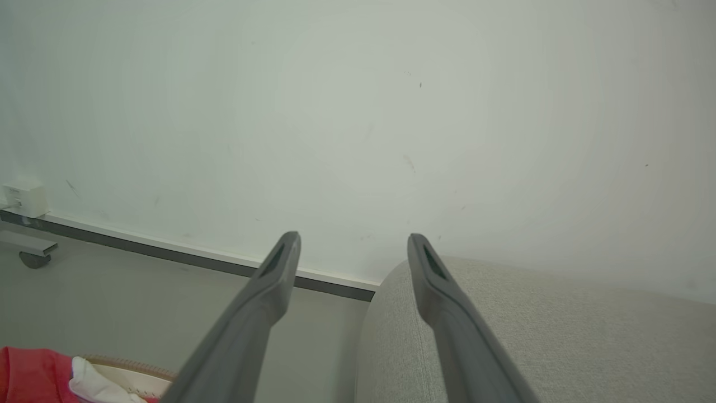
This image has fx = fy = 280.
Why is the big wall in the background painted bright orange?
It isn't orange; the wall is white.

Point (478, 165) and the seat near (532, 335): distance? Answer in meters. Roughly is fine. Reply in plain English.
It comes to 0.42m.

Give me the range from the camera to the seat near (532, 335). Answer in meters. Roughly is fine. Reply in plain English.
I'd estimate 0.31m.

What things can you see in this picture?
Gripper fingers, wall, floor, baseboard, rounded upholstered piece, red and white items

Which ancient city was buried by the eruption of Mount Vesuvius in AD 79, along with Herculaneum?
Pompeii

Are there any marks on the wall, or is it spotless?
A few small dark scuffs and specks

